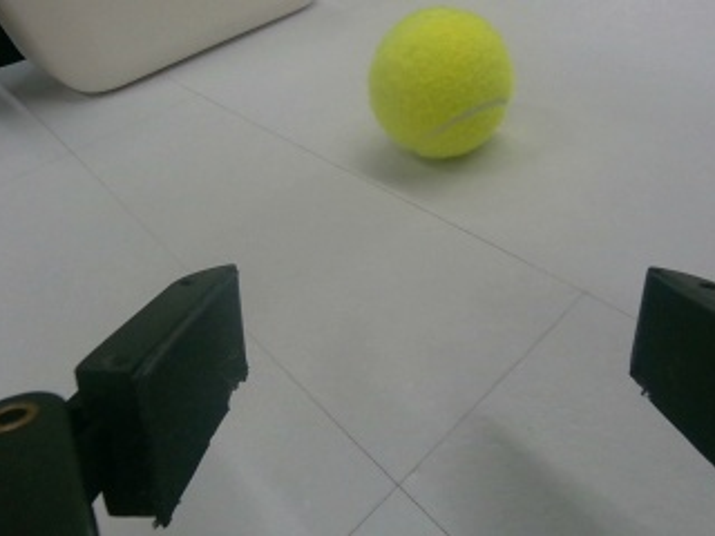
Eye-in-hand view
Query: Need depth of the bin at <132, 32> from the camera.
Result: approximately 35.8 cm
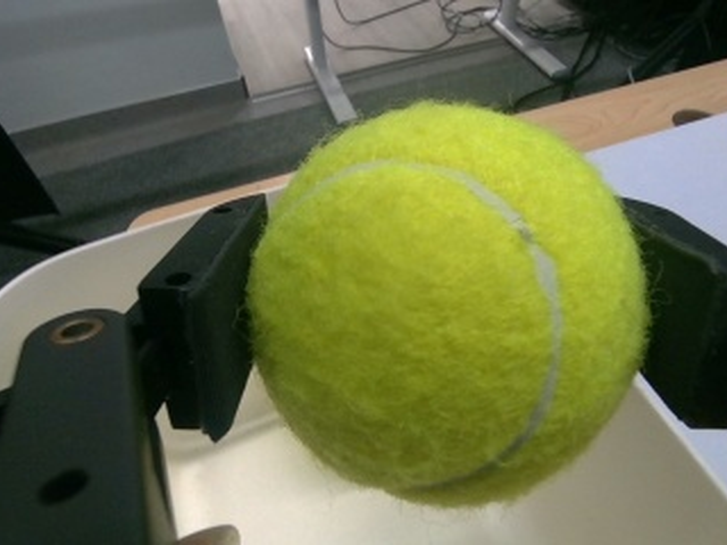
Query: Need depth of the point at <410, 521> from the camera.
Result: approximately 25.0 cm
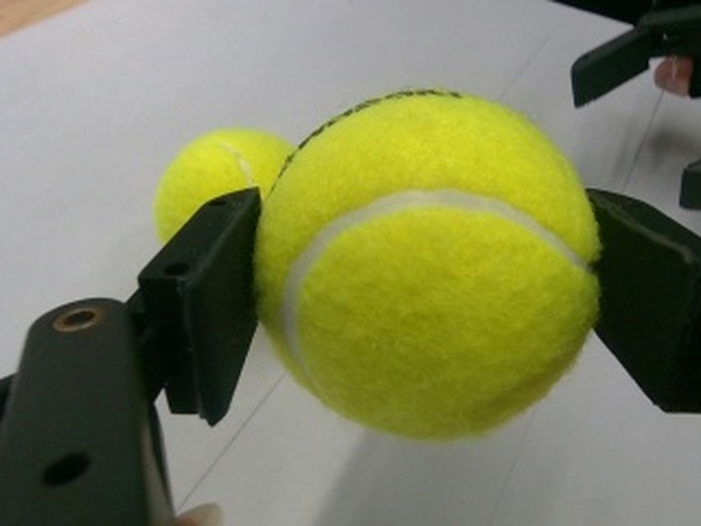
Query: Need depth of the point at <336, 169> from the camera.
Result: approximately 8.1 cm
